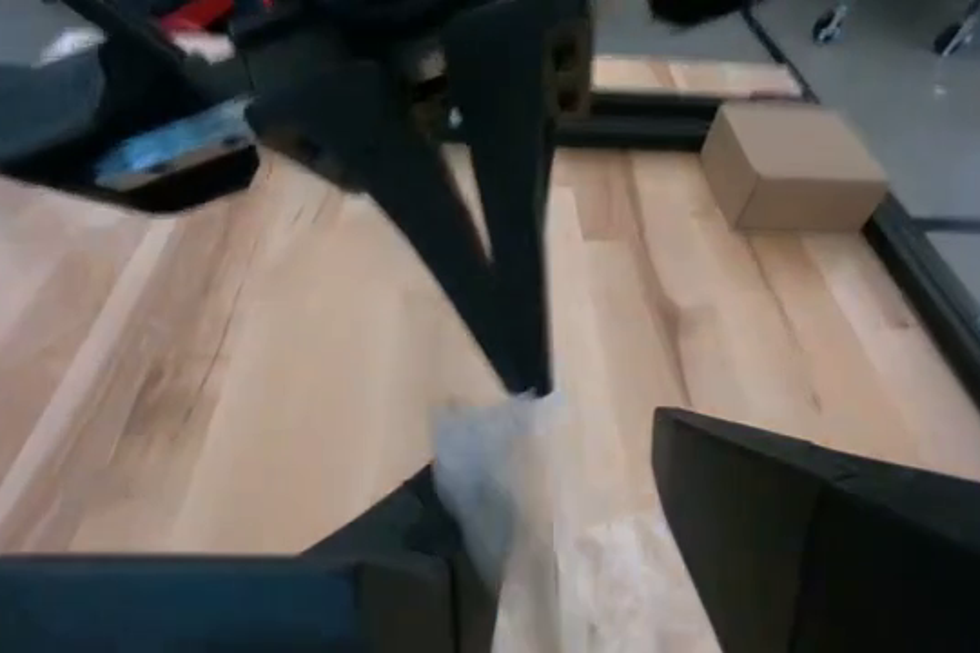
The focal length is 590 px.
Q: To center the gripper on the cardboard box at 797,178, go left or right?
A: right
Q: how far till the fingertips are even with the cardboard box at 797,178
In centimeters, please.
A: 34.2 centimeters
